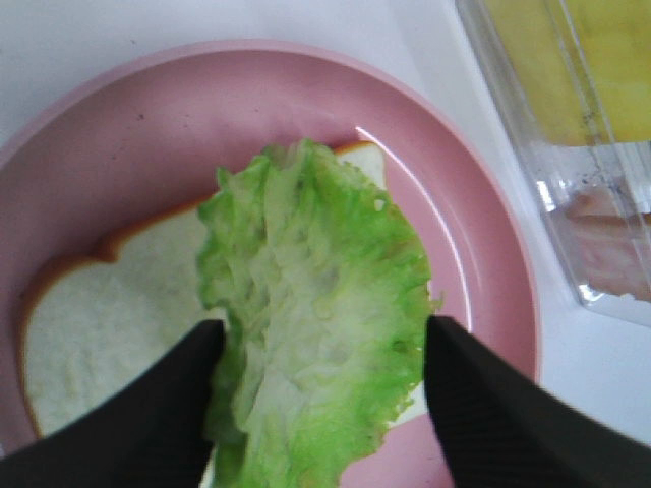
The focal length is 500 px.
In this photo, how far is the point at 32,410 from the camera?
0.13 m

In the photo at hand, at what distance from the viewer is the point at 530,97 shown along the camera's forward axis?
23.1 centimetres

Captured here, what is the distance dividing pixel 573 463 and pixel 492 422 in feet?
0.09

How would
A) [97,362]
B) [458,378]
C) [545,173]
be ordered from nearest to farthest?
[458,378] < [97,362] < [545,173]

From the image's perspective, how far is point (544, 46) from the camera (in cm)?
20.8

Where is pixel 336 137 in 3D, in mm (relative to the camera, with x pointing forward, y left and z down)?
(190, -5, -32)

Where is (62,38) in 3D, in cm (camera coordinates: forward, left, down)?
(16.0, 8.2, -5.8)

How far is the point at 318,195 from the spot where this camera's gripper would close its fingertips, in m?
0.06

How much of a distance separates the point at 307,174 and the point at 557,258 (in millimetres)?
167

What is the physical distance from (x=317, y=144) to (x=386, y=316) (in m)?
0.07

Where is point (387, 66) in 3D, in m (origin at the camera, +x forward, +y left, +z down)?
(0.217, -0.027, -0.067)

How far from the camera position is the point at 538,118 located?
0.765ft

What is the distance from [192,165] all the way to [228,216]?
46 millimetres

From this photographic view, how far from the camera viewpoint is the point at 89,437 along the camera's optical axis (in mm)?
72

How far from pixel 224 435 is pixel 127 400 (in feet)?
0.12

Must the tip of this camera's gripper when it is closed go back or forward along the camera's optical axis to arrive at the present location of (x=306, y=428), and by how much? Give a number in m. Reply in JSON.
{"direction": "forward", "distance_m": 0.043}

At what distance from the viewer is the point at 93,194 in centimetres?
15.4

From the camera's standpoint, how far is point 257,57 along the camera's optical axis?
0.521ft

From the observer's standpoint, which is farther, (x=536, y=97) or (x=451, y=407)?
(x=536, y=97)

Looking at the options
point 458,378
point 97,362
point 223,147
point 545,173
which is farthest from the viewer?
point 545,173

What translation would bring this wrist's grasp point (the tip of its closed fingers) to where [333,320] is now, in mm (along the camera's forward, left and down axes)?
(44, -3, 1)

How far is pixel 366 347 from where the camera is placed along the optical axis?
175mm

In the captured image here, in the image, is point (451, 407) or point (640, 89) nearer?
point (451, 407)

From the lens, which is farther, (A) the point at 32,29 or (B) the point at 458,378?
(A) the point at 32,29

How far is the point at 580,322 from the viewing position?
270mm

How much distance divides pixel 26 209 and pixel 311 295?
0.280ft

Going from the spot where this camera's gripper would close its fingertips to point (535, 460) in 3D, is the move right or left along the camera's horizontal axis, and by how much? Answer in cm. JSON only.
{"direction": "right", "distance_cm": 3.4}
